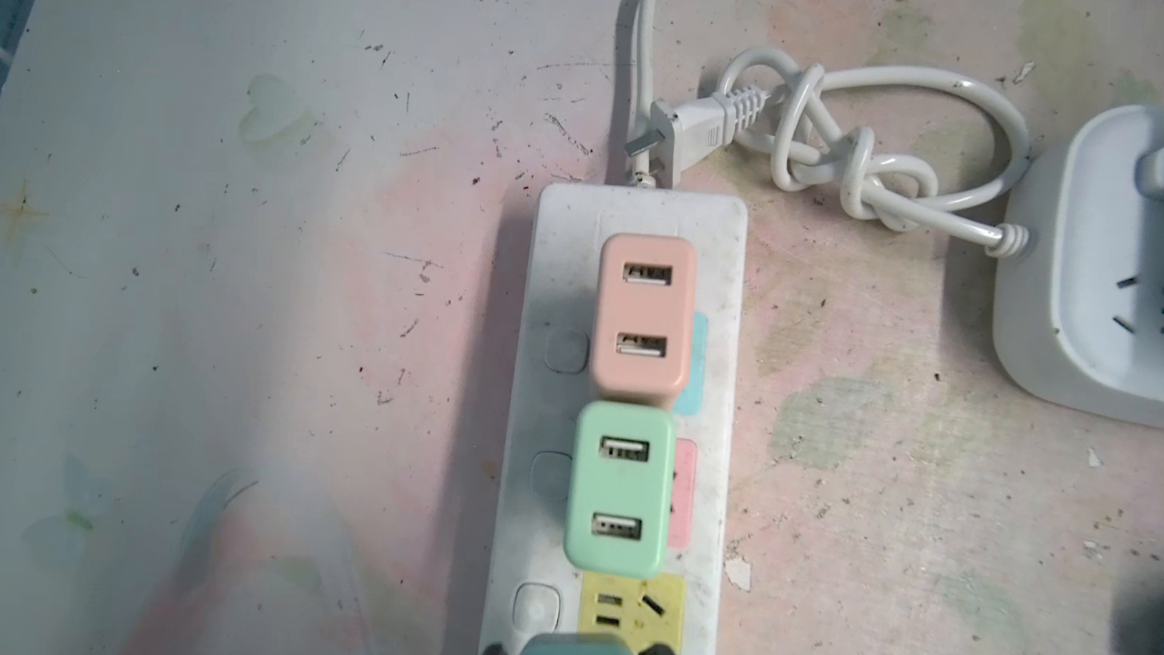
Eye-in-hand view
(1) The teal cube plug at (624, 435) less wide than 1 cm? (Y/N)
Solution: N
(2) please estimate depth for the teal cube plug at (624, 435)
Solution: 125 mm, roughly.
